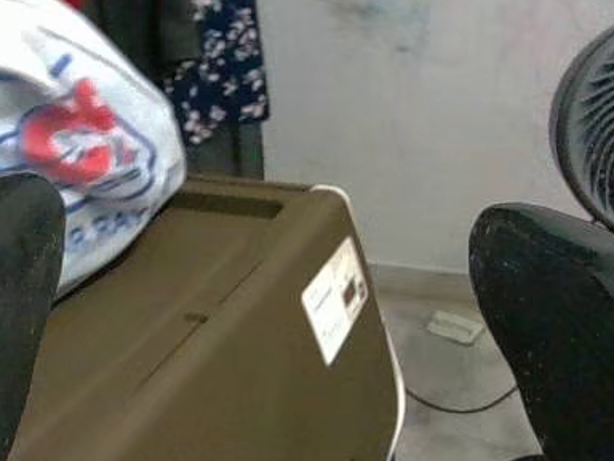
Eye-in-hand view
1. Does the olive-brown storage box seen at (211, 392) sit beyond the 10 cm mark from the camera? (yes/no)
yes
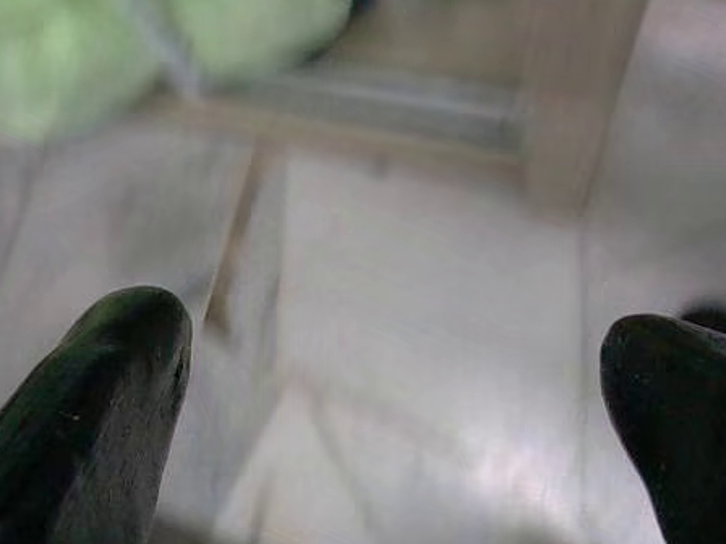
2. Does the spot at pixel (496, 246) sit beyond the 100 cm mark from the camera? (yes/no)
no
